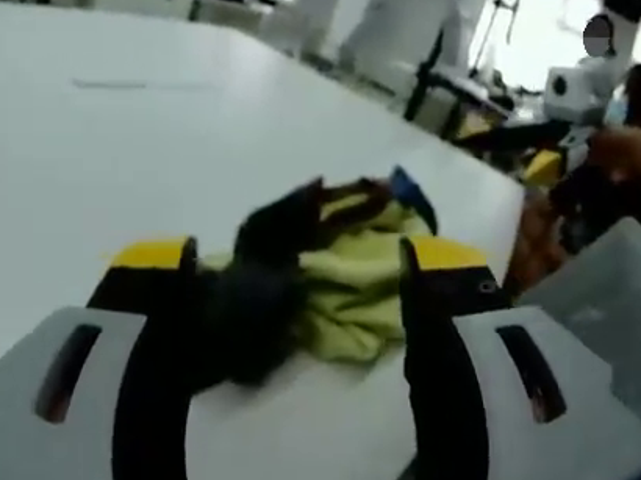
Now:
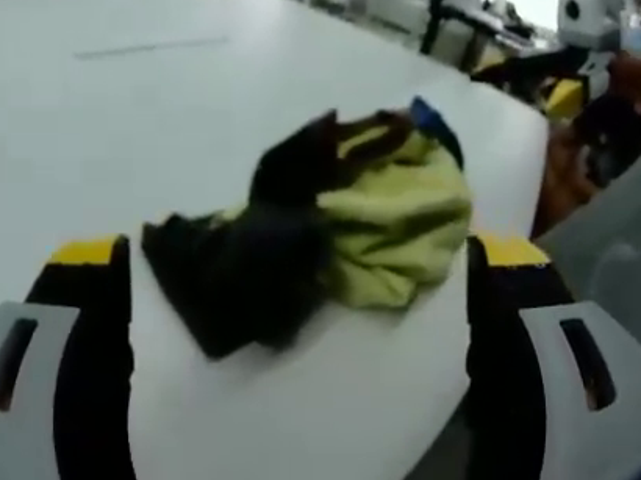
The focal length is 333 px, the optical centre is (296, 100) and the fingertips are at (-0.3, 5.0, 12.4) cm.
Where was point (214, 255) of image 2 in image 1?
[205, 299]
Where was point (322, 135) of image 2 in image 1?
[308, 199]
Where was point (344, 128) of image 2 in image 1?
[328, 193]
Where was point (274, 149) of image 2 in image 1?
[262, 210]
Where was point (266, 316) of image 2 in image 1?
[245, 358]
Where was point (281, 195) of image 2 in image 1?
[264, 252]
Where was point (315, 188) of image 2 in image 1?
[296, 248]
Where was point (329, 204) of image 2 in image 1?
[308, 263]
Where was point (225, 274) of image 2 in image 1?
[209, 318]
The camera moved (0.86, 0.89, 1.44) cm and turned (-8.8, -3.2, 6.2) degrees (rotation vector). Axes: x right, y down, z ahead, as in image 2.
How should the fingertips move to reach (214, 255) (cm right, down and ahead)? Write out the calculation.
Same point in image 1: (205, 299)
Lens distortion: too large to triangulate
Depth by eye: about 16.3 cm
Right of the camera: about -4.4 cm
Down from the camera: about 8.5 cm
Offset = (right, down, depth) - fingertips = (-4.4, 8.5, 16.3) - (-0.3, 5.0, 12.4) = (-4.1, 3.5, 3.9) cm
Would closing now pinch that exact spot? no
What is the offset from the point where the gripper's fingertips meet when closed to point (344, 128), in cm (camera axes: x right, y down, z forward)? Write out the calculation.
Same point in image 1: (328, 193)
Lens distortion: small
With the camera's turn undone = (328, 193) rotated by (8.8, 3.2, -6.2) degrees = (353, 135)
Shift in x = 353 - 344 = 9 px, too small to triangulate
Depth by eye: about 27.1 cm
Right of the camera: about 4.0 cm
Down from the camera: about 2.4 cm
Offset = (right, down, depth) - fingertips = (4.0, 2.4, 27.1) - (-0.3, 5.0, 12.4) = (4.3, -2.6, 14.7) cm
Would closing now pinch that exact spot? no
